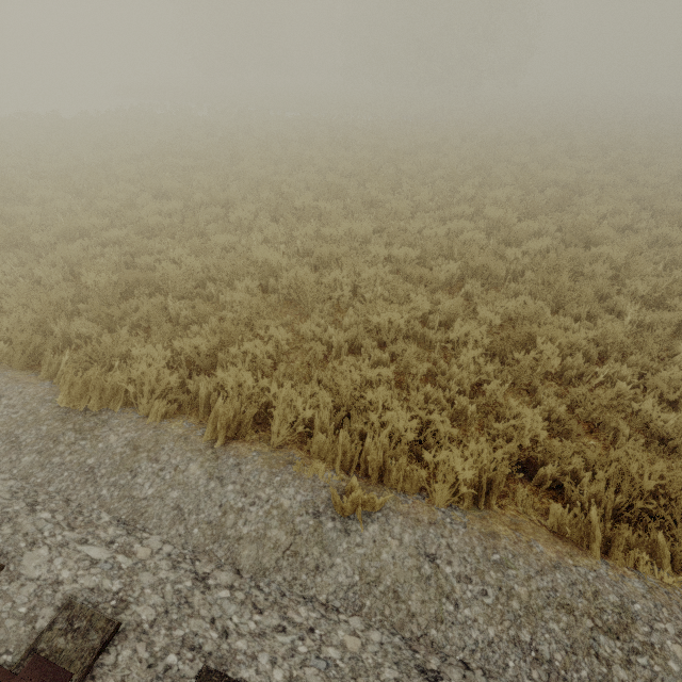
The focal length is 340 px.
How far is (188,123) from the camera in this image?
1981 cm

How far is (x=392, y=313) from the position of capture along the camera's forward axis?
5176mm

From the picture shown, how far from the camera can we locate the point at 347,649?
2.26m

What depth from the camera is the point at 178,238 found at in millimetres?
7809

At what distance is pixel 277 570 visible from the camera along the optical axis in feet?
8.82

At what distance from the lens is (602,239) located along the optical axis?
26.0ft

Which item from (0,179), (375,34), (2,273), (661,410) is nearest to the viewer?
(661,410)

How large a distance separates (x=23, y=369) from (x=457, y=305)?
6.53m

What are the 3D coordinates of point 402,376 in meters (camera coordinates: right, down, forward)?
(0.92, 0.54, 5.12)

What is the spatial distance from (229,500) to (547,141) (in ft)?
76.4

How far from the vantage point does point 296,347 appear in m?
5.58

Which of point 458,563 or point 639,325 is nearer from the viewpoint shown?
point 458,563

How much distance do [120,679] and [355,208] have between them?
395 inches

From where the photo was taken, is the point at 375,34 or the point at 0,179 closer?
the point at 0,179

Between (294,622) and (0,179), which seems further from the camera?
(0,179)

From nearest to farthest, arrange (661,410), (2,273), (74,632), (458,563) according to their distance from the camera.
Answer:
(74,632) < (458,563) < (661,410) < (2,273)

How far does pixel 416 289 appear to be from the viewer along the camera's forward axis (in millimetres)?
6445

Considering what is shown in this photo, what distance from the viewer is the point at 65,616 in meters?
2.28

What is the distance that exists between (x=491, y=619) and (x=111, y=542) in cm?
298

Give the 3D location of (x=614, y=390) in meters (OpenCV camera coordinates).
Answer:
(3.29, 0.60, 4.11)

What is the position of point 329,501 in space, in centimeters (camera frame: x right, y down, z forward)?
(-10, 147, 313)
